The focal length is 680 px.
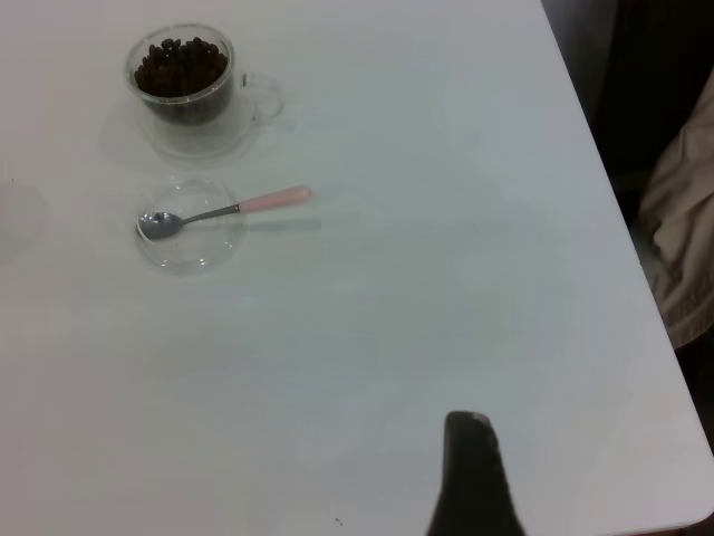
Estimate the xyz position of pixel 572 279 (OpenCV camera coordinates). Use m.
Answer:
(0.168, 0.004, 0.516)

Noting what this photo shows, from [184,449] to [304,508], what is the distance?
0.302 ft

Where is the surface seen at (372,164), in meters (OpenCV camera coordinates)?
(0.018, -0.093, 0.577)

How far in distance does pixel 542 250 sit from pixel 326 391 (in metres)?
0.201

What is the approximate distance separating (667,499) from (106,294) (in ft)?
1.382

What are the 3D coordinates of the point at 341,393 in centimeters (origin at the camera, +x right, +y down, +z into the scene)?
(-0.6, 8.5, 48.0)

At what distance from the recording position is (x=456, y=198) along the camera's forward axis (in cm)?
55.7

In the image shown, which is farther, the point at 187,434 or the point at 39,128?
the point at 39,128

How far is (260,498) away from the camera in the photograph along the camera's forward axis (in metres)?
0.448

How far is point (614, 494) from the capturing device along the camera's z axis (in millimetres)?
440

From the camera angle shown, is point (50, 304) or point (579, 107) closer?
point (50, 304)

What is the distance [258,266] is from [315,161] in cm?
11.1

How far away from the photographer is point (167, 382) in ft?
1.608

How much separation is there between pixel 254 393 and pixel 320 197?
17.5 cm

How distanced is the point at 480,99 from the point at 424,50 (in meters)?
0.078

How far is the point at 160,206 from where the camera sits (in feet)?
1.853

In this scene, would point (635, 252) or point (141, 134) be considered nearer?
point (635, 252)

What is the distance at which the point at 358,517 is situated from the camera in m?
0.440

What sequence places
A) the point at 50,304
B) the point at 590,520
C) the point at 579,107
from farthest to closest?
the point at 579,107 → the point at 50,304 → the point at 590,520

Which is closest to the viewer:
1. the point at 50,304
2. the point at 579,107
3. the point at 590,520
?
the point at 590,520

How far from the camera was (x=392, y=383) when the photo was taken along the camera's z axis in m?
0.482

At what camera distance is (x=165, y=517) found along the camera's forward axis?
44.5 centimetres

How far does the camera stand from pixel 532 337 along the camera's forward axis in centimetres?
49.4
